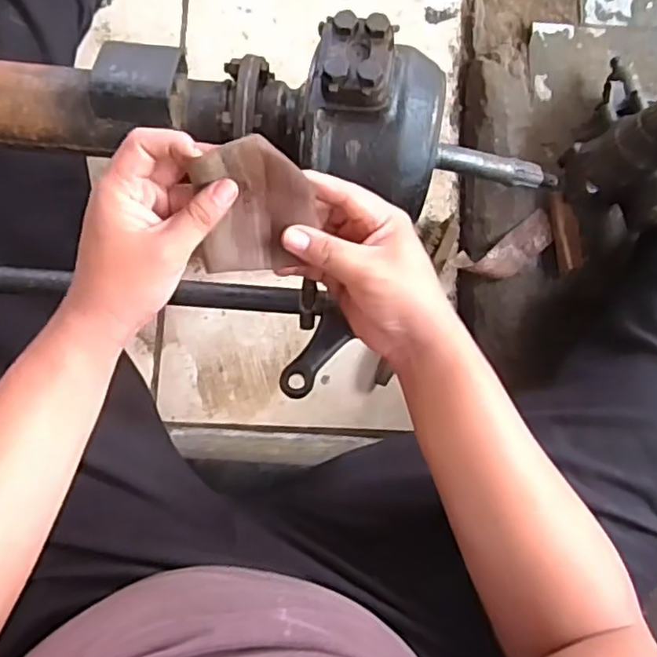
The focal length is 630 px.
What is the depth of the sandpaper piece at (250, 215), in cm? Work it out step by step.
Endpoints: (253, 134), (253, 271)
True size ~ 9.3 cm
Size in pixels = 271 - 134 = 137 px
Distance = focal length * true size / size in pixels = 630 * 9.3 / 137 = 42.8 cm
